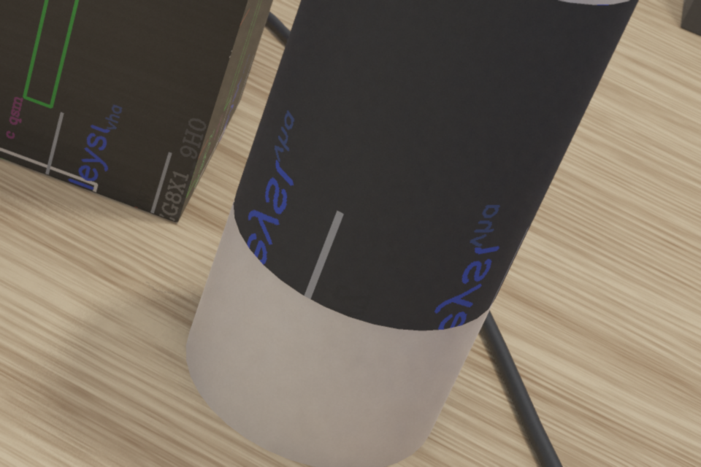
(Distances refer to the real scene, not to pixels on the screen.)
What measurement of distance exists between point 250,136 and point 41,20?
0.087 meters

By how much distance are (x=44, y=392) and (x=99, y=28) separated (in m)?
0.091

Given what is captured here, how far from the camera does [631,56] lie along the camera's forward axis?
21.57 inches

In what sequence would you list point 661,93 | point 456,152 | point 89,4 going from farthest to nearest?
point 661,93
point 89,4
point 456,152

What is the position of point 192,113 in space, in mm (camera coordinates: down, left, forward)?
(-29, 38, 339)

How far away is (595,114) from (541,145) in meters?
0.236

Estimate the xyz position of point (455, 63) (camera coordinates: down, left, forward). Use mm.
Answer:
(-30, -18, 247)

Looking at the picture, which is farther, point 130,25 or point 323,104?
point 130,25

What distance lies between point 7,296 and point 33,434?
43 millimetres

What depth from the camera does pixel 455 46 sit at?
0.806ft

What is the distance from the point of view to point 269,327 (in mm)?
286

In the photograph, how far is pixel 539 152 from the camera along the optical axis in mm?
265

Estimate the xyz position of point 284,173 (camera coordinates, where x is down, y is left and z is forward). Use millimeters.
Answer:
(-12, 13, 274)

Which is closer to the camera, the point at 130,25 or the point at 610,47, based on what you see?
the point at 610,47

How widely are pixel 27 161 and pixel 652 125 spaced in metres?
0.240

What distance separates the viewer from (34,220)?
1.111 feet

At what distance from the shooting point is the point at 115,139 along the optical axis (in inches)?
13.64

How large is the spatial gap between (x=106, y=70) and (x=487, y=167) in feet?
0.382

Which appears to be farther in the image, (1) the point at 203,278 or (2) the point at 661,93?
(2) the point at 661,93

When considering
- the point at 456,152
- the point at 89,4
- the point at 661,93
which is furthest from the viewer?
the point at 661,93

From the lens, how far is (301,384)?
0.947 ft

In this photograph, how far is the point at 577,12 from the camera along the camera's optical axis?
245 millimetres

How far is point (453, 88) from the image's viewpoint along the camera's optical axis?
250mm
